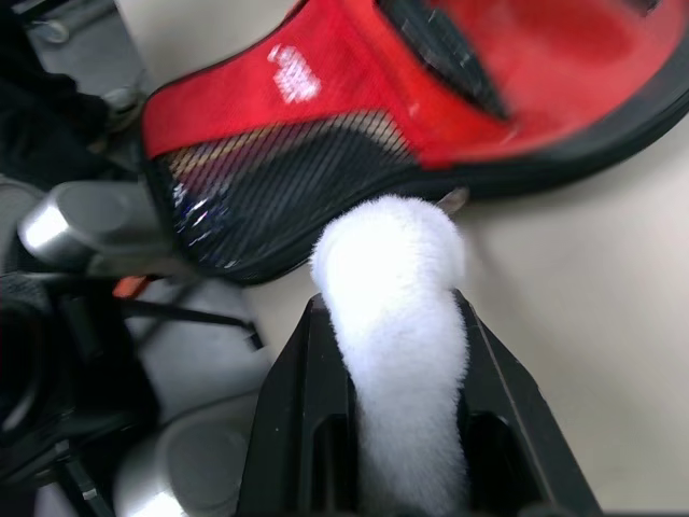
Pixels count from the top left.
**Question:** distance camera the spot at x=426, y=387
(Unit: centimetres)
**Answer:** 6.1 cm

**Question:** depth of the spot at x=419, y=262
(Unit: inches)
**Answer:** 2.7 in

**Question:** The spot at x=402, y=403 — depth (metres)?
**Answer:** 0.061 m

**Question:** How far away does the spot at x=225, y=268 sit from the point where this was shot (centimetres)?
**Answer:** 16.4 cm

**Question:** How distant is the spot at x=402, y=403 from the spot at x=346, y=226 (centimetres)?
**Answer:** 3.2 cm

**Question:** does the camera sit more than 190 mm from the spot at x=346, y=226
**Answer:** No

